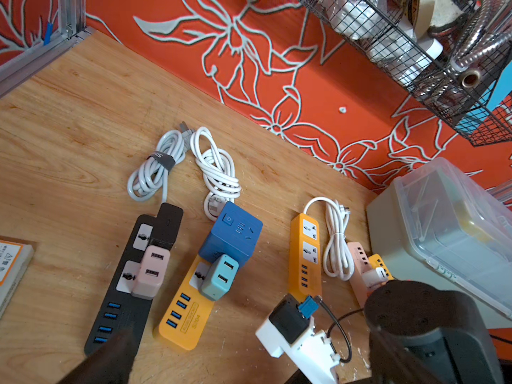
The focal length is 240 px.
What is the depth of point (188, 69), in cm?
54.8
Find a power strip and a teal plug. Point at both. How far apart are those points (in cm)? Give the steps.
Power strip: at (305, 281), depth: about 39.7 cm
Teal plug: at (222, 272), depth: about 28.2 cm
Offset in the image plane: about 13.3 cm
Depth offset = 39.7 - 28.2 = 11.5 cm
Straight-line distance = sqrt(offset in the image plane^2 + depth offset^2) = sqrt(13.3^2 + 11.5^2) = 17.6 cm
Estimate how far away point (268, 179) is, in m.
0.532
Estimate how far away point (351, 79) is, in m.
0.536
